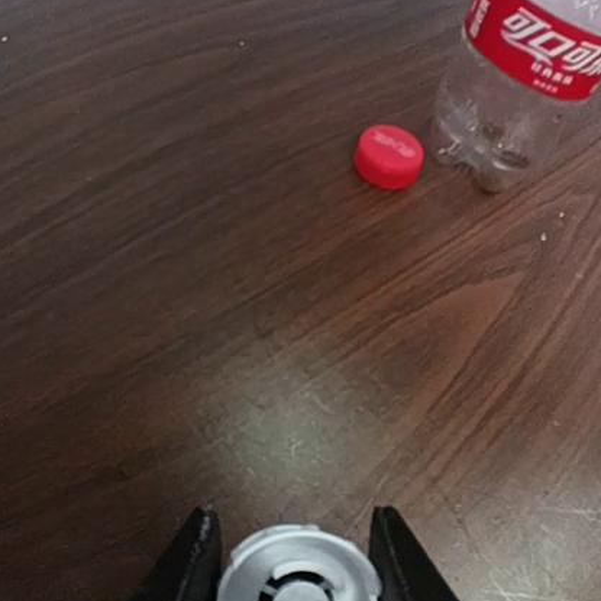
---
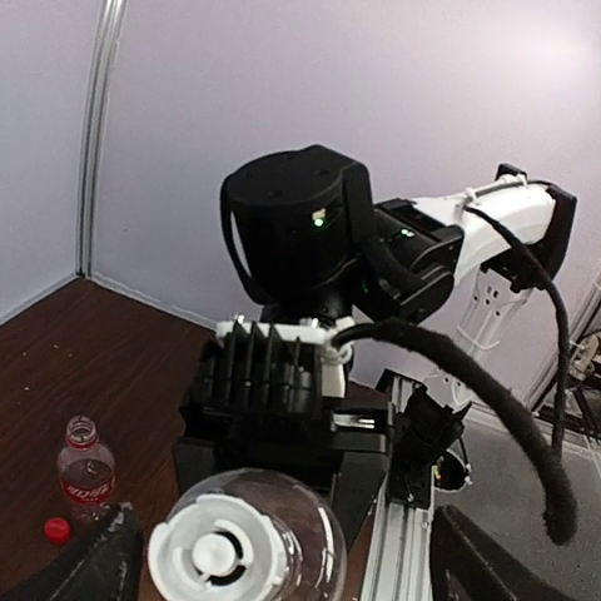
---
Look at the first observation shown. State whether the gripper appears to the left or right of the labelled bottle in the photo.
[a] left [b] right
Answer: a
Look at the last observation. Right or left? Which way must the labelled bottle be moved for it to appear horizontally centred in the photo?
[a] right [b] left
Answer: a
